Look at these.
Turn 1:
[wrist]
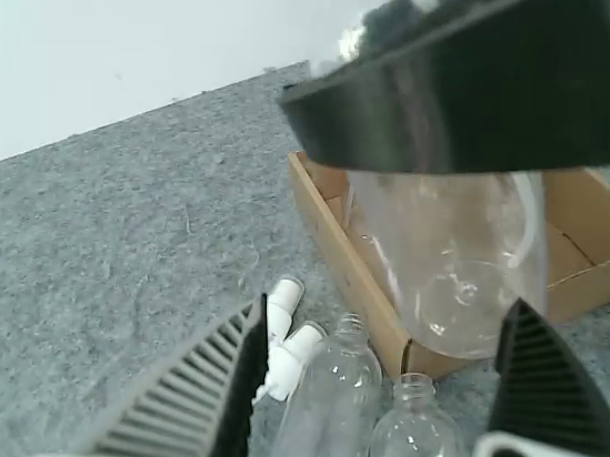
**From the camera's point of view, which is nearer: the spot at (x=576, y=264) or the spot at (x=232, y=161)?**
spot at (x=576, y=264)

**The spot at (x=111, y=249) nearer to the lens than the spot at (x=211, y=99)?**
yes

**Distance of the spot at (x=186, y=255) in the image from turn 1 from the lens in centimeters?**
31.3

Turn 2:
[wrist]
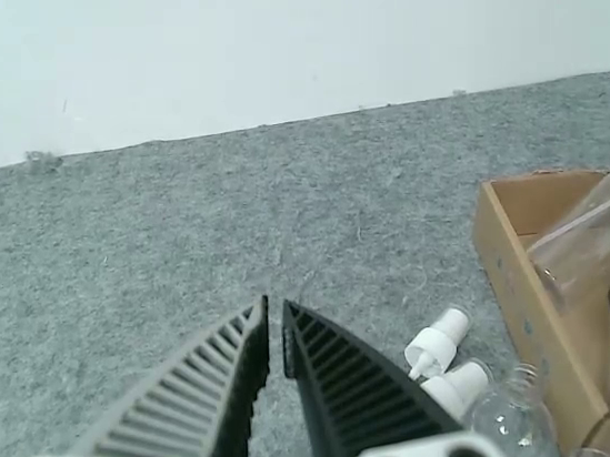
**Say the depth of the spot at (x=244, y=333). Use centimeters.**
11.4

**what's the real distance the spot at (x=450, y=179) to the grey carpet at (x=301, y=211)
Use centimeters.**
14.6

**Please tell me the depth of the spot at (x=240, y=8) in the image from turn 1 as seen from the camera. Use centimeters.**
43.6

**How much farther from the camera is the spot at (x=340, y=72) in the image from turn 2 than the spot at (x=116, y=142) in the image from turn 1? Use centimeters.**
17.1

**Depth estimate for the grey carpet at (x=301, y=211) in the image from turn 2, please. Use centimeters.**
46.7

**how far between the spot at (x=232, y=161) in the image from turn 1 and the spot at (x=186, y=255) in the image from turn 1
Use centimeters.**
9.2

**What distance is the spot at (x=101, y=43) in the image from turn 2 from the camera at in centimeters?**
54.2

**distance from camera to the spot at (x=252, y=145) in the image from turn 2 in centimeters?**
55.4

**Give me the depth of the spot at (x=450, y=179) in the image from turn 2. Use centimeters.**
47.6

